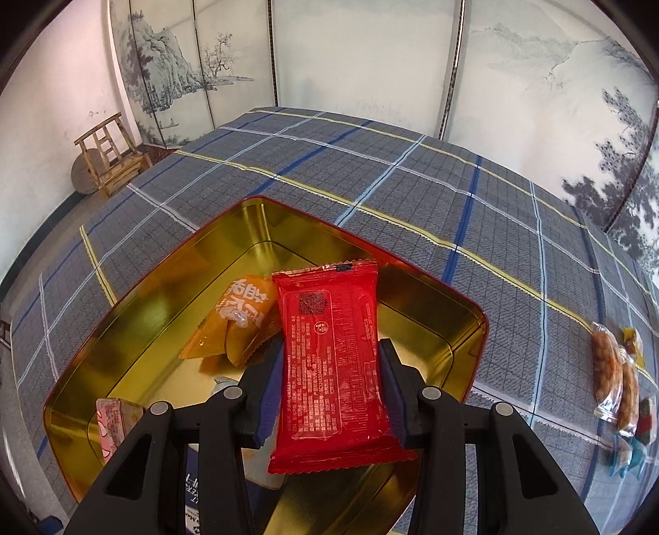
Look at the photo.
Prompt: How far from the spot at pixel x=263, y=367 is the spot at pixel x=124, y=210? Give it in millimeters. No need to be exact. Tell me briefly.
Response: That's roughly 334 mm.

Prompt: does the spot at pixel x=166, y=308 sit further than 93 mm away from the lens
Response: yes

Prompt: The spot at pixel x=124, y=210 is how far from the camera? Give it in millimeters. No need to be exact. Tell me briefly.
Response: The spot at pixel x=124, y=210 sits about 256 mm away.

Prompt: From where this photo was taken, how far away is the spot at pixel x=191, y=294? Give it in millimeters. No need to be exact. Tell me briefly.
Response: Close to 166 mm.

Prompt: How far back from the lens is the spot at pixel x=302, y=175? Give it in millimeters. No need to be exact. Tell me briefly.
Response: 277 mm or so.

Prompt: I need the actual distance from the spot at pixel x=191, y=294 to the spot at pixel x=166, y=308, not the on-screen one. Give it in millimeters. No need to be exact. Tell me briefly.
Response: 23 mm or so.

